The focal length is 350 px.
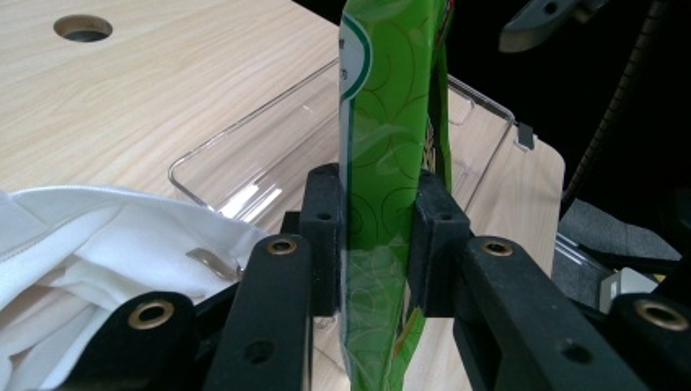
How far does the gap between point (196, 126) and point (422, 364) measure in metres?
0.27

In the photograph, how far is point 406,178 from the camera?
87 mm

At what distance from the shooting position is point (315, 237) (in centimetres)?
8.2

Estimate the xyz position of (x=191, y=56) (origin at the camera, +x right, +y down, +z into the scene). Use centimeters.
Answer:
(-16.1, -14.7, 37.2)

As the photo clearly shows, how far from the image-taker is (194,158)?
0.29 m

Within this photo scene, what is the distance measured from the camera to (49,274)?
0.18 m

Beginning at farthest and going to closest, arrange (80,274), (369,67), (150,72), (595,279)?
(595,279)
(150,72)
(80,274)
(369,67)

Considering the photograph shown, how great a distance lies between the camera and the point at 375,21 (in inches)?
2.94

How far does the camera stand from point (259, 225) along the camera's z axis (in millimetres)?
274

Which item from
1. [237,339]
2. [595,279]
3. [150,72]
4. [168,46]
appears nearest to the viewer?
[237,339]

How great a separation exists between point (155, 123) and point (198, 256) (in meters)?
0.18

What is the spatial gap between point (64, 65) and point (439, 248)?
0.38 metres

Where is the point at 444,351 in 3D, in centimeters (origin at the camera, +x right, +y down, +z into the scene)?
(7.3, 11.3, 25.4)

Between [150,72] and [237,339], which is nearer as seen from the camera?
[237,339]

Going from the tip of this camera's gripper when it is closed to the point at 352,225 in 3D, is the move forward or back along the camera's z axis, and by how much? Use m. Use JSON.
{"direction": "back", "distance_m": 0.020}

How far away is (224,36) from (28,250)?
0.33 m

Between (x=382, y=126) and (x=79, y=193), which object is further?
(x=79, y=193)

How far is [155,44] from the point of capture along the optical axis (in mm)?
368

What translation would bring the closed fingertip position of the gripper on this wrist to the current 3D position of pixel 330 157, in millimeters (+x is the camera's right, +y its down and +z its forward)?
(-24, -43, 226)

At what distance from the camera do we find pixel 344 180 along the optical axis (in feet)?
0.29

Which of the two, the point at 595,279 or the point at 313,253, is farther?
the point at 595,279

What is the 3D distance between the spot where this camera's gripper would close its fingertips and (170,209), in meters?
0.10

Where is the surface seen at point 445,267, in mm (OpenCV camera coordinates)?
(24, 17, 83)

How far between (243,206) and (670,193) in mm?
464

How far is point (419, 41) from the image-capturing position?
76mm

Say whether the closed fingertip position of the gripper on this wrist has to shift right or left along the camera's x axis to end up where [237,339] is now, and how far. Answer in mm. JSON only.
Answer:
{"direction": "left", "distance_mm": 27}

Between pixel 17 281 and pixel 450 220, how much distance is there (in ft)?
0.61
